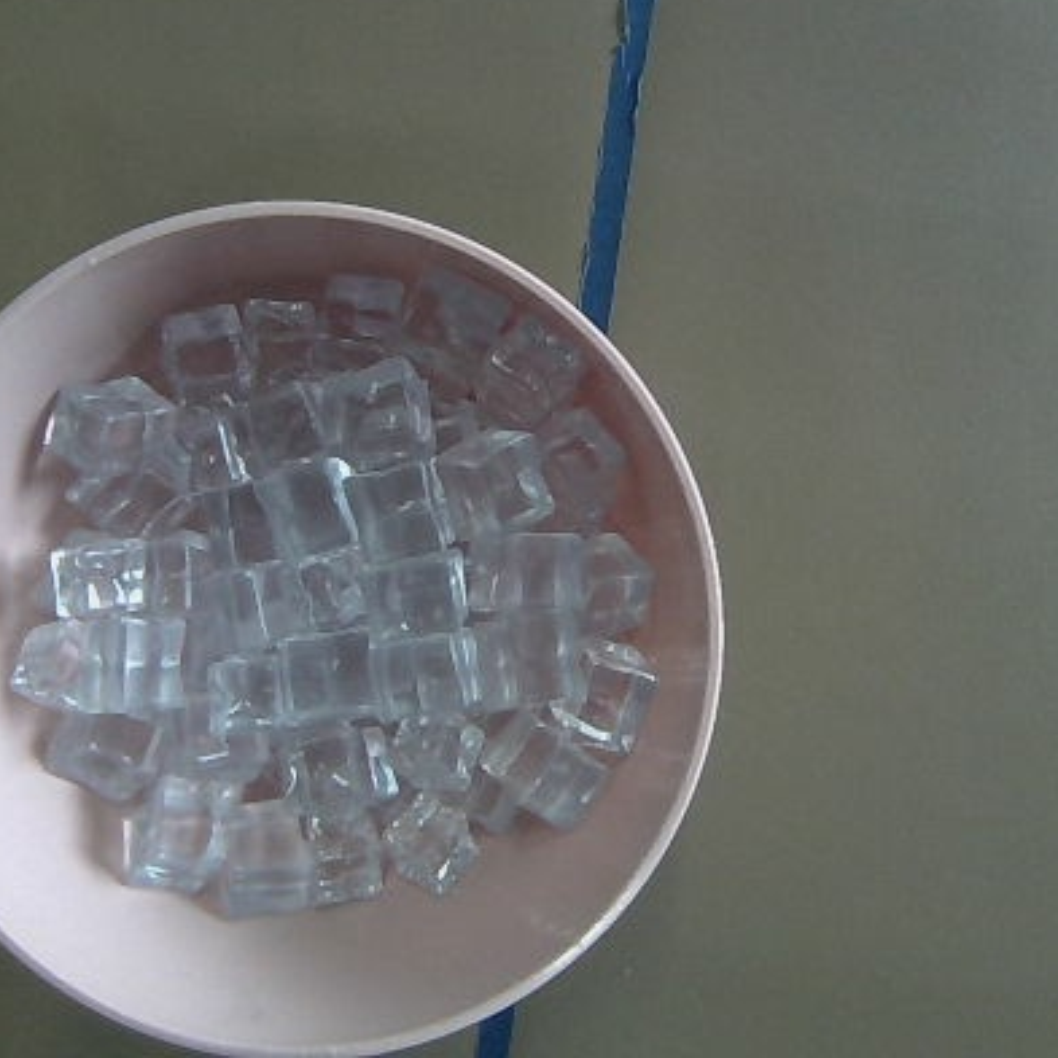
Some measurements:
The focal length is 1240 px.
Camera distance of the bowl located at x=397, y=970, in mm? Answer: Its depth is about 328 mm.
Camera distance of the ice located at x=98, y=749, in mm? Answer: Its depth is about 336 mm.
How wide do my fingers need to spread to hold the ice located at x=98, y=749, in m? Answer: roughly 0.029 m
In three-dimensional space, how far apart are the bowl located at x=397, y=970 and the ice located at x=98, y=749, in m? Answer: Around 0.100 m.
